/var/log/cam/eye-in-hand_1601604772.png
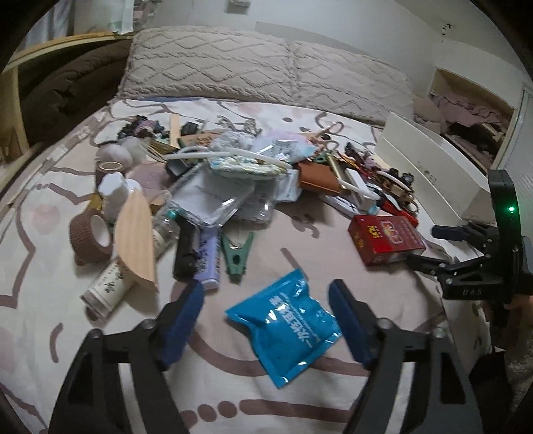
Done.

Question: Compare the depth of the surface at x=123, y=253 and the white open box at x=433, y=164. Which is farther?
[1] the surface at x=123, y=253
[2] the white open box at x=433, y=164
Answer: [2]

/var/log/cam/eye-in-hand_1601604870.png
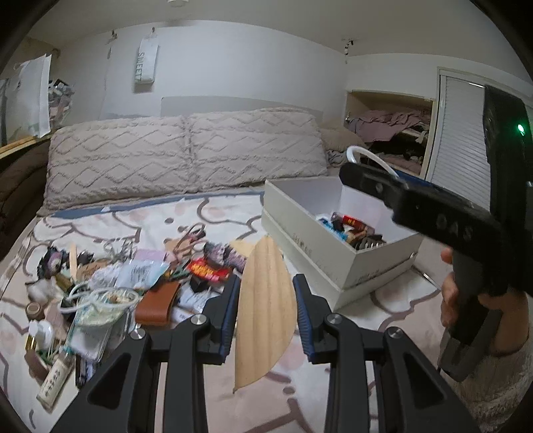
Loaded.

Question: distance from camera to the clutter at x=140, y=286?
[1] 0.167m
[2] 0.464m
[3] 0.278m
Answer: [3]

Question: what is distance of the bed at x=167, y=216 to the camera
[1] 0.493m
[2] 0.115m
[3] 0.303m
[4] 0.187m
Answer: [1]

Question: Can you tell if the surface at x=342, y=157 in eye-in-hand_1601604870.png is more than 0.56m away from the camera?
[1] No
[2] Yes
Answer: [2]

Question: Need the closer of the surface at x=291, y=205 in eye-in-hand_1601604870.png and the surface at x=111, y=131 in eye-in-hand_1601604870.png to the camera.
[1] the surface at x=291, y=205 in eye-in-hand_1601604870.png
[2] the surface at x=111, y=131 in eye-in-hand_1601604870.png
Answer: [1]

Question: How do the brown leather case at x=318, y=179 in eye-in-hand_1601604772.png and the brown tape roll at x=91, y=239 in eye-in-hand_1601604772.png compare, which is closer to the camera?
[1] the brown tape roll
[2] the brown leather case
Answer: [1]

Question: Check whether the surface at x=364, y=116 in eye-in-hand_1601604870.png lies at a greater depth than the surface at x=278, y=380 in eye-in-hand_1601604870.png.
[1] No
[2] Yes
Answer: [2]

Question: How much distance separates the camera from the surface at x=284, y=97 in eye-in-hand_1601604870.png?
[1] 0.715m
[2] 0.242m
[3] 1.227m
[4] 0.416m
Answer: [3]

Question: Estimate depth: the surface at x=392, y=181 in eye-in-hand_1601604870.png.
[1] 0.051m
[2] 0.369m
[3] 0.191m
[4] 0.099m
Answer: [4]

